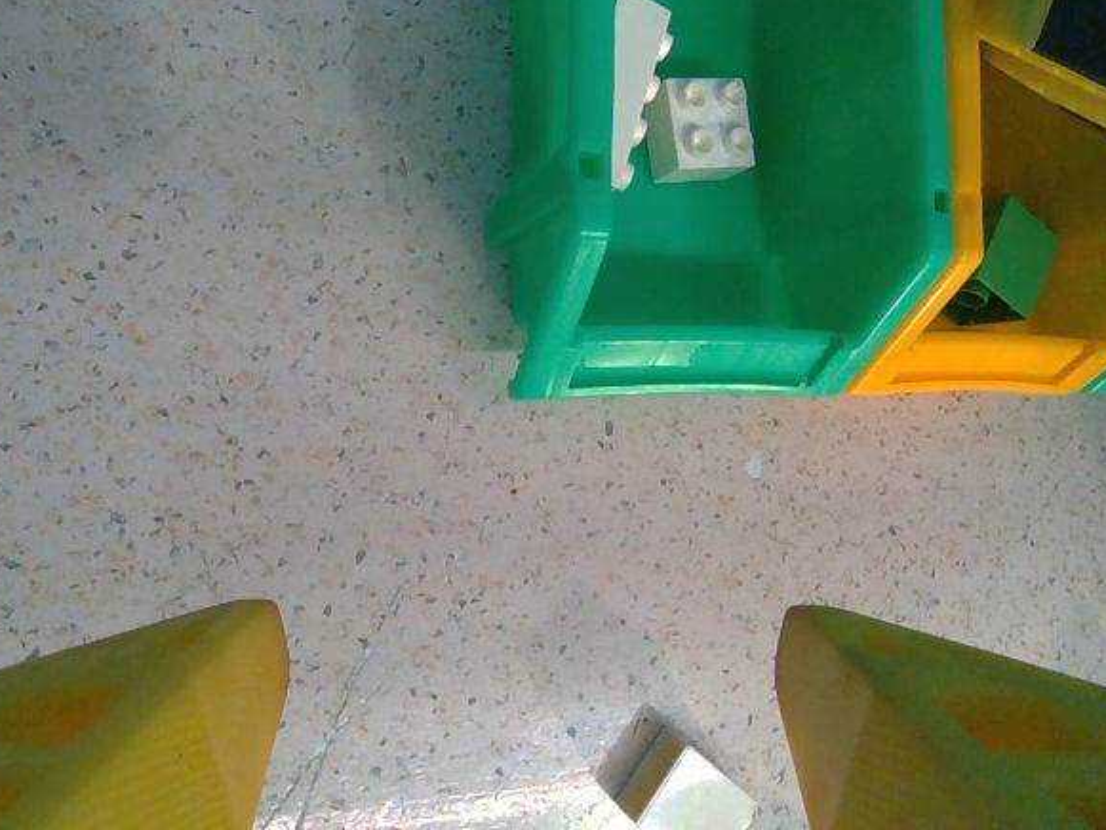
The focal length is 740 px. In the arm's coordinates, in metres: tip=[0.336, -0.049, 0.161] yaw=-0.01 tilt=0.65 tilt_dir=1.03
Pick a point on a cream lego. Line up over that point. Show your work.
Cream lego: at (682, 789)
Going straight down, the gripper lands at: (359, 515)
Offset right in the image ≈ 0.108 m
Offset up in the image ≈ -0.094 m
Image right, in the arm's axes = (cos(yaw), sin(yaw)) = (cos(-0.01), sin(-0.01)) = (1.000, -0.010)
Image up, in the arm's axes = (-sin(yaw), cos(yaw)) = (0.010, 1.000)
Move = offset right · image right + offset up · image up = 0.108 · (1.000, -0.010) + (-0.094) · (0.010, 1.000) = (0.107, -0.095) m
New position = tip + move = (0.336, -0.049) + (0.107, -0.095) = (0.443, -0.144) m
Distance to move = √(0.107² + (-0.095)²) = 0.143 m
Lined up already (within 0.02 m)? 0.143 ≥ 0.02, so no
